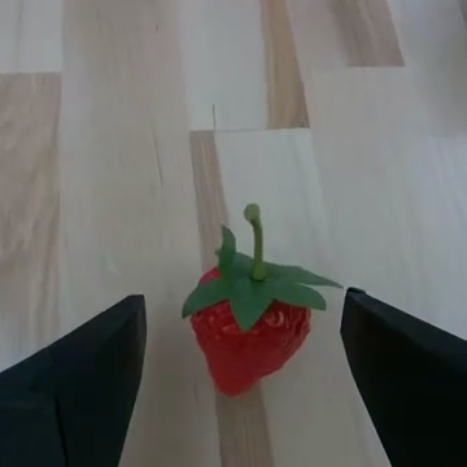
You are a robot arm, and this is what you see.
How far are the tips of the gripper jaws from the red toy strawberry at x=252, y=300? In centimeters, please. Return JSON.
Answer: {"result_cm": 1}
